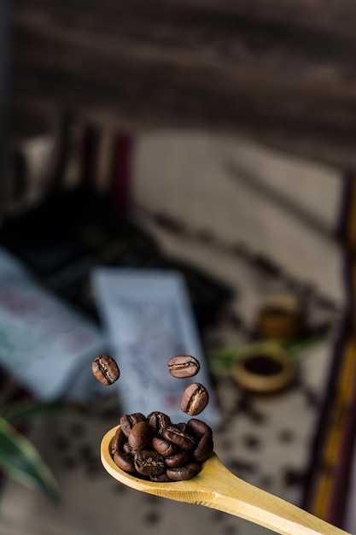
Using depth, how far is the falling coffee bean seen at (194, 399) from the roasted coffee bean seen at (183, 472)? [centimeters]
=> 2.6
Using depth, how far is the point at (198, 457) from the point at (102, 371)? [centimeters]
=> 4.6
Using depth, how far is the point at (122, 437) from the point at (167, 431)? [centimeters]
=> 1.7
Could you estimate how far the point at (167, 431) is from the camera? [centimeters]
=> 38.4
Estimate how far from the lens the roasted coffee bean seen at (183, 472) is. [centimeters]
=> 37.4
